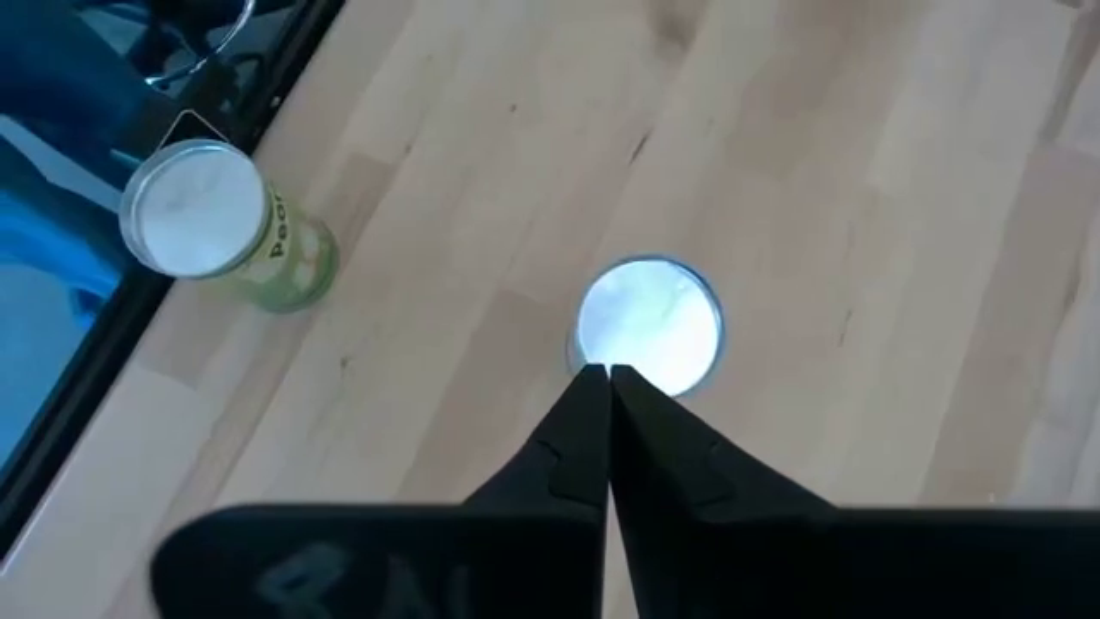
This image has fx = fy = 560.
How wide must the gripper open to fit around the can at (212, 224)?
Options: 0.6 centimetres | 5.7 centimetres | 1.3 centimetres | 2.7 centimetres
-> 5.7 centimetres
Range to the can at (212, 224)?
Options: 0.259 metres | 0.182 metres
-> 0.259 metres
